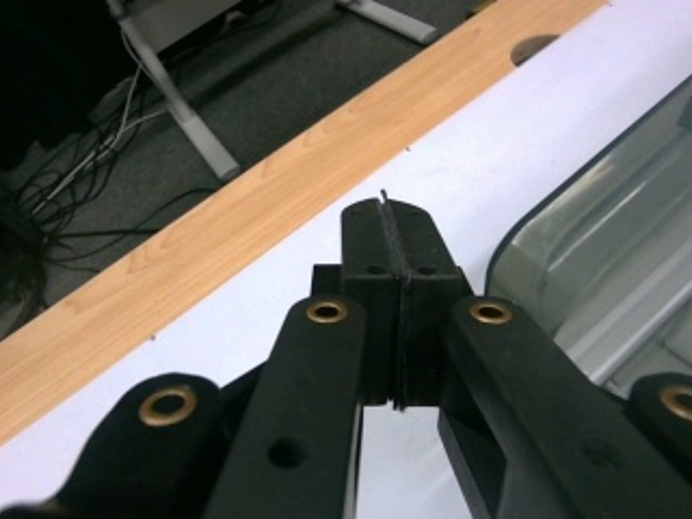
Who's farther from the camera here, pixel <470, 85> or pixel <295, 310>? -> I'd go with pixel <470, 85>.
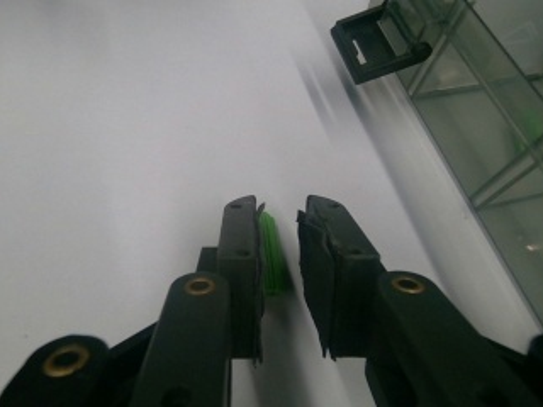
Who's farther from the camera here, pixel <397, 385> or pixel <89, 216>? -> I'd go with pixel <89, 216>.
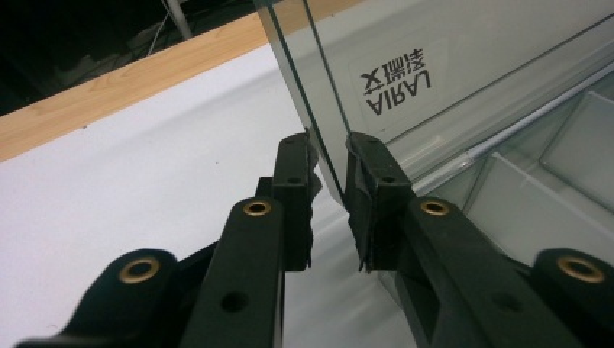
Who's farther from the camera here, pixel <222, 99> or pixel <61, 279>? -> I'd go with pixel <222, 99>.
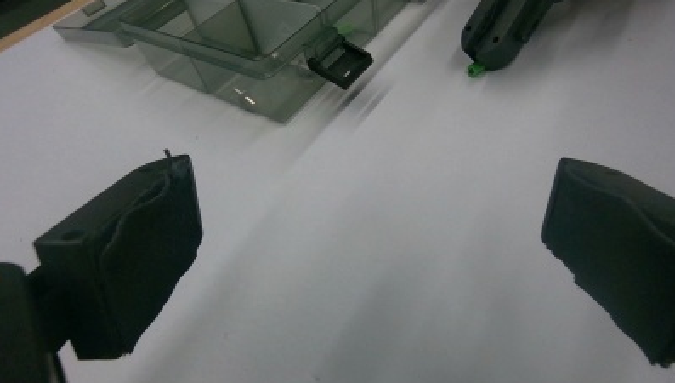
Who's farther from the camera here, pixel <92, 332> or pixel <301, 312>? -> I'd go with pixel <301, 312>.
